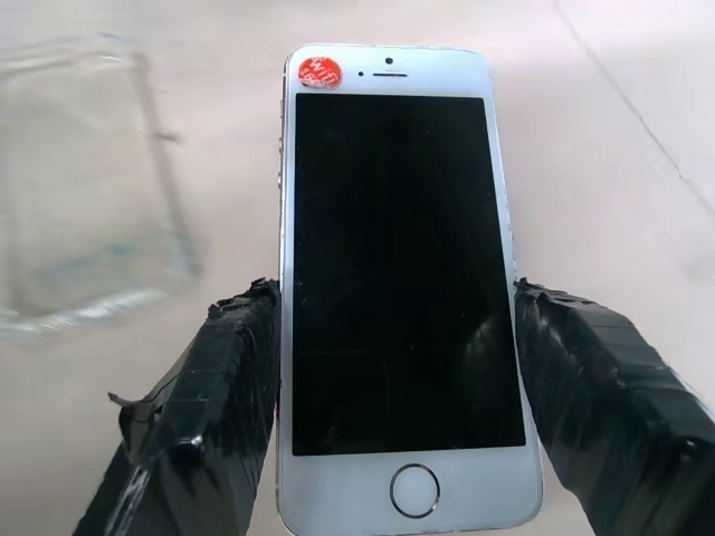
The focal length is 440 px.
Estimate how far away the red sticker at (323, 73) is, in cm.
11.3
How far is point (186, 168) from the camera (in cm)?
16.6
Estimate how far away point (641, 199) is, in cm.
17.6
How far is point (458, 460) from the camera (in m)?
0.092
